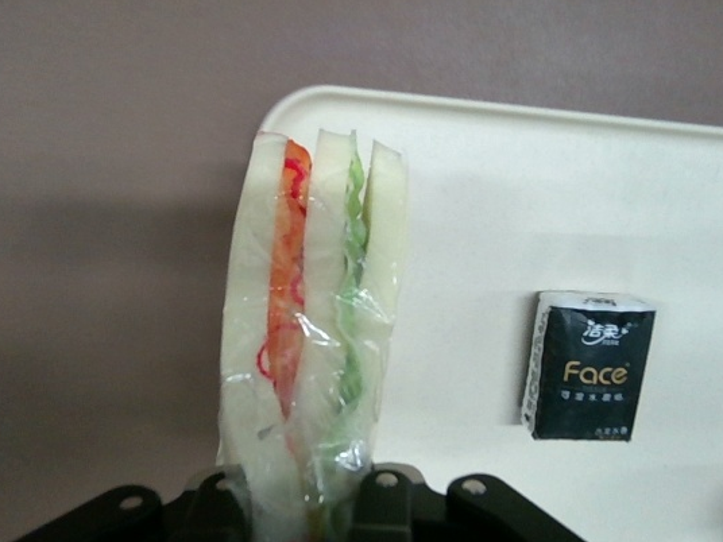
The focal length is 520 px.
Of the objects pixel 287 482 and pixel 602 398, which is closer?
pixel 287 482

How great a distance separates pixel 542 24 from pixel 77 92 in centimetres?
22.7

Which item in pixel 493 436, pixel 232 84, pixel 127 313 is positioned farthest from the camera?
pixel 493 436

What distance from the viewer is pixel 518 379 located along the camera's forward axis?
292 millimetres

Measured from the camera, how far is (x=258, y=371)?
0.121m

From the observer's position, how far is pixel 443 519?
11.0 cm

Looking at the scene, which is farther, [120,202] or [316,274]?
[120,202]

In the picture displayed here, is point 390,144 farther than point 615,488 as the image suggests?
No

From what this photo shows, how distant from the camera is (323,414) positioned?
0.388 ft

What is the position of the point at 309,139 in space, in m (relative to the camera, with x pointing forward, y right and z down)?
(0.257, -0.025, -0.064)

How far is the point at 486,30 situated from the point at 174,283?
0.201 m

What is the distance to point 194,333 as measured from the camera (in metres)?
0.281

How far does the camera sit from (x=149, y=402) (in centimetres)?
28.9

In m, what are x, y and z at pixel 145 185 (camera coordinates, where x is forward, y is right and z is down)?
(0.263, -0.108, -0.043)

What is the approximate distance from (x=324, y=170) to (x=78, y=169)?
181 millimetres

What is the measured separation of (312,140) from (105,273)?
12.6cm

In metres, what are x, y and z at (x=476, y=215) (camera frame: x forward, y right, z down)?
(0.269, 0.060, -0.029)

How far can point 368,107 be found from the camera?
0.256m

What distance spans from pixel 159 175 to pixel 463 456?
225 mm

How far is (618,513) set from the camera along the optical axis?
0.315 meters

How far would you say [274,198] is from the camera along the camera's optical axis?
0.133 metres

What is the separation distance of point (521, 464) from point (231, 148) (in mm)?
239

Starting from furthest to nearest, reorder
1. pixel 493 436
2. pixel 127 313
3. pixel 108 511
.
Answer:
pixel 493 436 > pixel 127 313 > pixel 108 511
